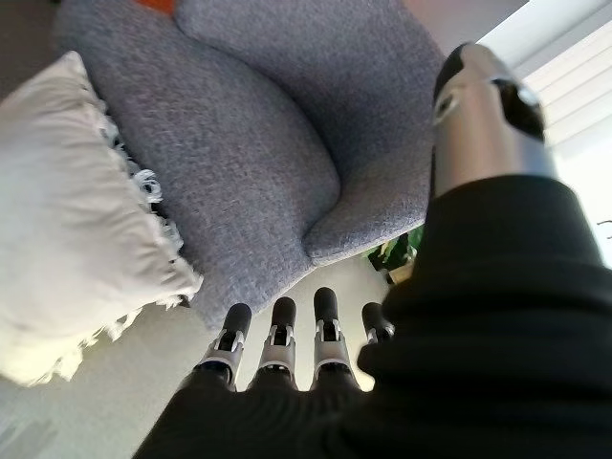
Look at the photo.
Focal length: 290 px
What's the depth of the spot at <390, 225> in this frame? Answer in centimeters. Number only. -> 49.0
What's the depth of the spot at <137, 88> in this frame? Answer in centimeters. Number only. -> 43.1
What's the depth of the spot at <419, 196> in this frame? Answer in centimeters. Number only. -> 50.6
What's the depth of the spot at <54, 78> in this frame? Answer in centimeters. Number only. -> 39.2
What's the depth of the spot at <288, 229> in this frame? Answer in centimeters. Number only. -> 52.6
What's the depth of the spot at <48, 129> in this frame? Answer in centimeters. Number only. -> 36.4
